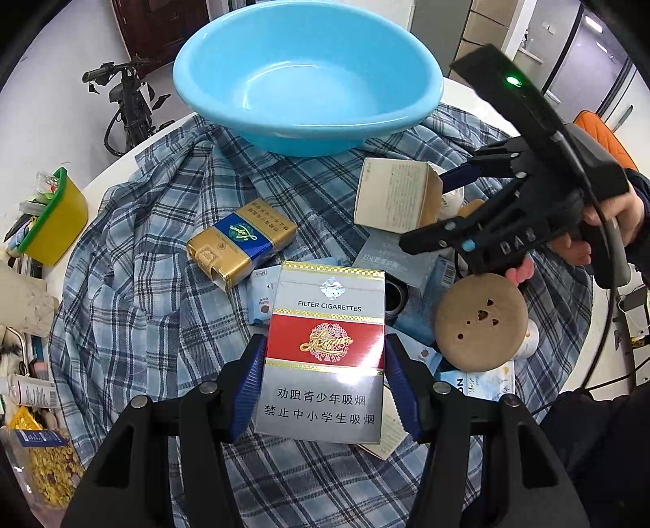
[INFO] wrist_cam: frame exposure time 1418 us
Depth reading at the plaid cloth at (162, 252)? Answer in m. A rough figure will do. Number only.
0.22
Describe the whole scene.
A table covered with a rumpled blue plaid cloth holds a light blue basin, cigarette packs, small boxes and other clutter. Black gripper jaws reach in from the bottom around a silver-and-red pack, while a hand on the right holds another black gripper device. A yellow-and-green bin sits on the left, and a bicycle stands in the background.
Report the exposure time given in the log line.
1418 us
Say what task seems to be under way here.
Picking up or sorting small items on a table
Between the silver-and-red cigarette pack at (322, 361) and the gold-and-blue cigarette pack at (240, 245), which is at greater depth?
gold-and-blue cigarette pack
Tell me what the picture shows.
Gripper jaws are positioned around a silver-and-red cigarette pack on a cluttered table with a plaid cloth and a blue basin, as someone holds a second gripper nearby.
